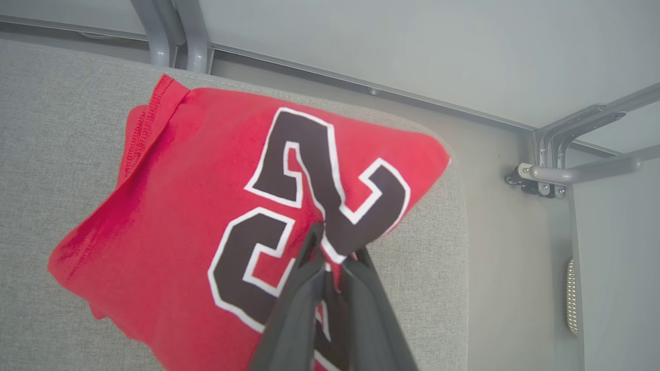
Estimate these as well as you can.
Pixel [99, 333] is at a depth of 18.1cm.
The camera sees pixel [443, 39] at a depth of 43.2cm.
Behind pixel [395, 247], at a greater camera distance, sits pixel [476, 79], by 24.6cm.
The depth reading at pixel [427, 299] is 25.6cm.
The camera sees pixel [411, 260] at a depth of 26.1cm.
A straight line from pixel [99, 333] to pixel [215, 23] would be 50.4cm long.
